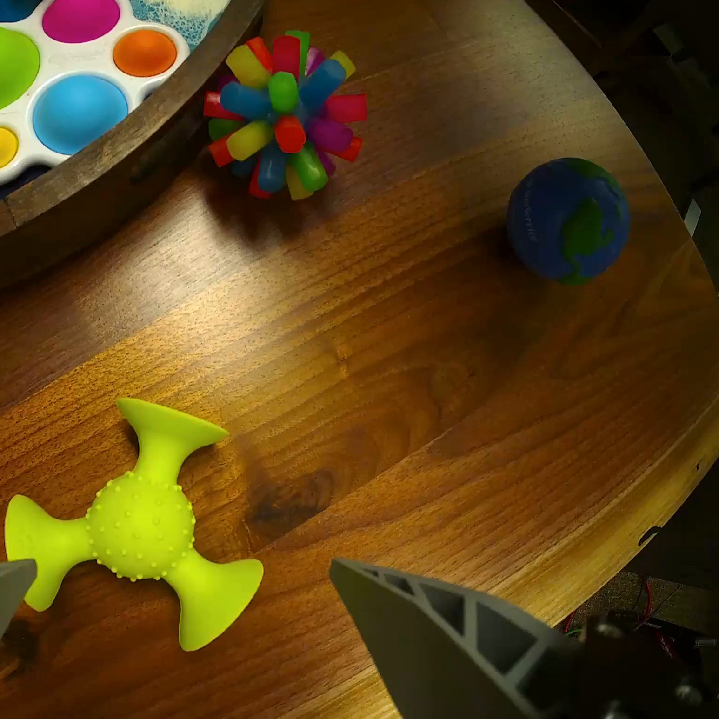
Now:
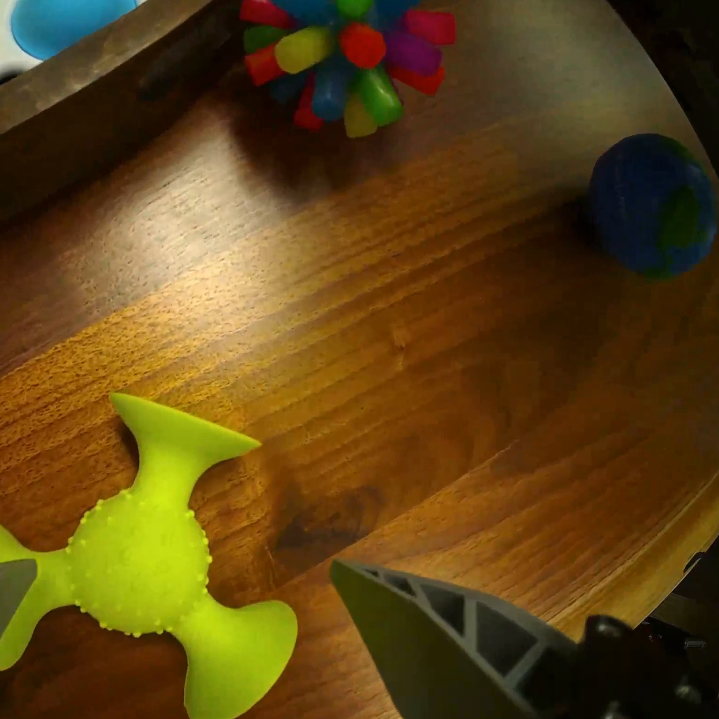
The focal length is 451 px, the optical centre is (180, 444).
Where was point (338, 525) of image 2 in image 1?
[300, 502]
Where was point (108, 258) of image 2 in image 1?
[113, 301]
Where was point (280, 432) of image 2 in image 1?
[249, 429]
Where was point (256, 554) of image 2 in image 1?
[235, 526]
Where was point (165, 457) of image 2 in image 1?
[158, 444]
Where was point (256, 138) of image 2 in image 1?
[223, 204]
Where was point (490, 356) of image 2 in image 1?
[421, 362]
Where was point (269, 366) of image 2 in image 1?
[238, 378]
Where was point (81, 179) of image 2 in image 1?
[91, 242]
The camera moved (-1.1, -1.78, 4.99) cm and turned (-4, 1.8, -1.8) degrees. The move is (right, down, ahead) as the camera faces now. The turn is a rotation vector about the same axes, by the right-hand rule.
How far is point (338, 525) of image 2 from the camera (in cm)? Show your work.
In image 1: (300, 502)
Lens distortion: small
With the camera's turn undone = (300, 502) rotated by (4, -1.8, 1.8) degrees = (283, 473)
Disparity in x = 283 - 338 = -55 px
Pixels from centre = 283 - 180 = 103 px
Depth = (focal length × move right - pixels from centre × move ahead) / disparity = (451 × (-1.1) - 103 × 4.99) / (-55) = (-496.1 - 513.97) / (-55) = -1010.07 / (-55) = 18.4 cm
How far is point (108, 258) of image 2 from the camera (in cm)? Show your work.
In image 1: (113, 301)
Lens distortion: small
With the camera's turn undone = (113, 301) rotated by (4, -1.8, 1.8) degrees = (102, 262)
Disparity in x = 102 - 108 = -6 px, too small to triangulate
Depth ≈ 16.9 cm
